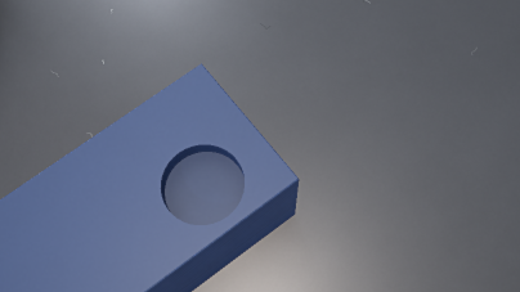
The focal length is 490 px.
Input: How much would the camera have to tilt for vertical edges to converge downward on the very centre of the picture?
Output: 23°
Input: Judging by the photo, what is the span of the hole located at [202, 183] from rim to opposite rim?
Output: 38 millimeters
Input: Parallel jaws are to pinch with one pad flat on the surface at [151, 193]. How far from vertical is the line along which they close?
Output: 0°
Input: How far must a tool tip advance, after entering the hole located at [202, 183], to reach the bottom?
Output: 9 millimeters
